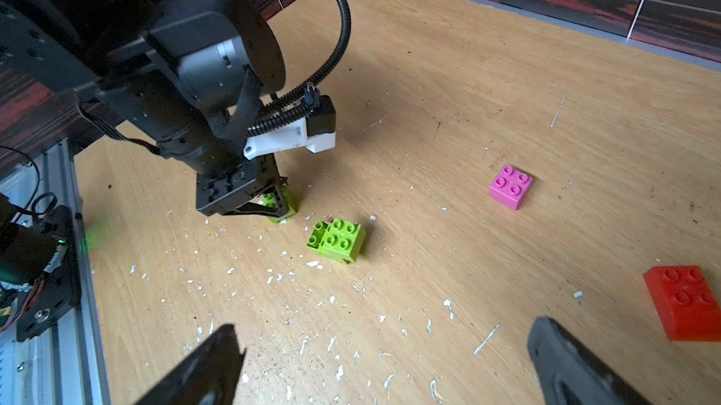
Which way, left or right, is the correct direction to pan the camera to centre the pink studded plastic brick seen at [509, 187]?
[a] right [b] left
Answer: [a]
If this image were rotated a full 360 degrees, on which side of the red studded plastic brick seen at [690, 314] would the pink studded plastic brick seen at [509, 187] be, left or right?
[a] left [b] right
Answer: [a]
On the horizontal interval spanning the centers of the lime green lego brick seen at [345, 235] and the red studded plastic brick seen at [690, 314], which end, left or right, is the red studded plastic brick seen at [690, 314] at?
[a] left [b] right
Answer: [b]
